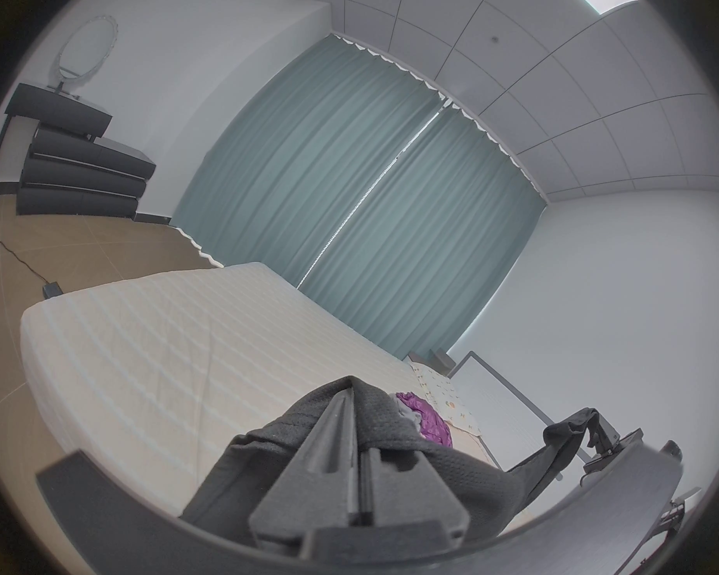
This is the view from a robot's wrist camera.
Q1. From the camera's viewpoint, is point <283, 340> closer in than point <431, 262>? Answer in JSON.
A1. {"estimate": true}

Q2. What's the camera's distance to point <414, 149>? Give it in m. Answer in JSON.
A2. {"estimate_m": 1.67}

Q3. Say the depth of point <328, 123>. Give it in m. Answer in JSON.
A3. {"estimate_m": 1.58}

